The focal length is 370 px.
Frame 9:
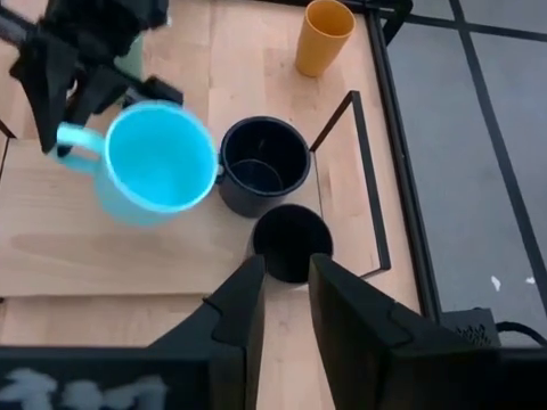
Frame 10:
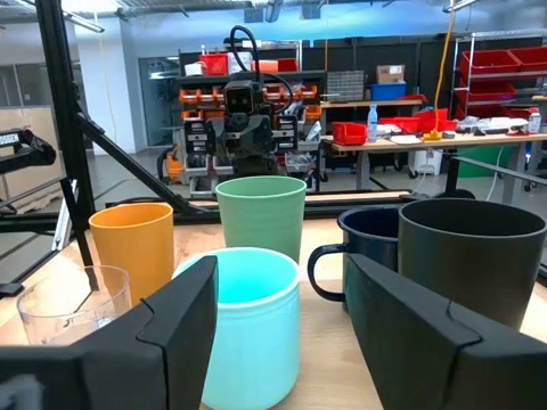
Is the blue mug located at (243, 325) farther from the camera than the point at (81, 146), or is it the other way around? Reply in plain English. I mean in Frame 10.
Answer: Comparing the blue mug located at (243, 325) with the point at (81, 146), the object at greater depth is the point at (81, 146).
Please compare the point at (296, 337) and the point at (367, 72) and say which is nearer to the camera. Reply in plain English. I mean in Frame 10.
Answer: Measured from the camera, the closer of the point at (296, 337) and the point at (367, 72) is the point at (296, 337).
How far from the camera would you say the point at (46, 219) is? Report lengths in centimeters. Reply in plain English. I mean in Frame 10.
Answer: The camera sees the point at (46, 219) at a depth of 76.5cm.
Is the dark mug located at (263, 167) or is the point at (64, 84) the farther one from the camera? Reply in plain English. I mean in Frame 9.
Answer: Depth comparison of the dark mug located at (263, 167) and the point at (64, 84): the farther is the dark mug located at (263, 167).
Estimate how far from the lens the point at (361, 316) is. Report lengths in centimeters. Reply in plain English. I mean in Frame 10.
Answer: The image puts the point at (361, 316) at a depth of 9.4cm.
